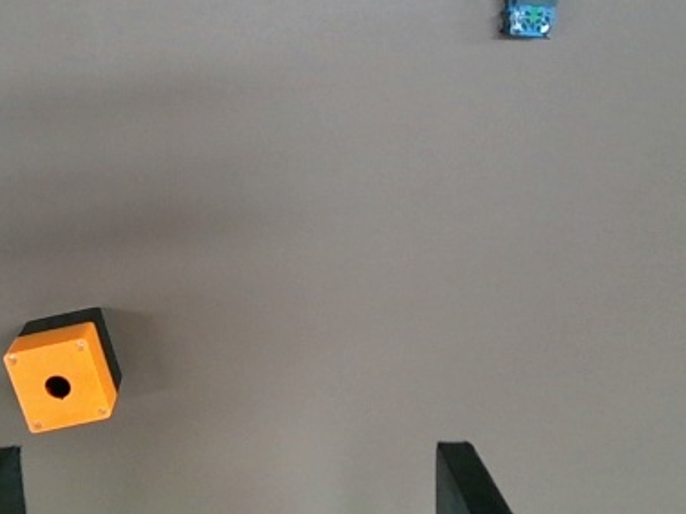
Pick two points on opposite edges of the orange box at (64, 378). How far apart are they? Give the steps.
True size ≈ 9.7 cm
Edge pixels: (50, 316), (75, 424)
Size in the image = √((75 − 50)² + (424 − 316)²) = 111 px
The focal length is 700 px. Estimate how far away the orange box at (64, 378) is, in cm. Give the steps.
Depth = focal length × true size / size in the image = 700 × 9.7 / 111 = 61.2 cm
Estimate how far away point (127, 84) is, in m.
0.577
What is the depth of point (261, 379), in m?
0.660
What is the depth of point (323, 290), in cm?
63.7
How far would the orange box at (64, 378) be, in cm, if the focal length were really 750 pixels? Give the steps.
Depth = focal length × true size / size in the image = 750 × 9.7 / 111 = 65.5 cm
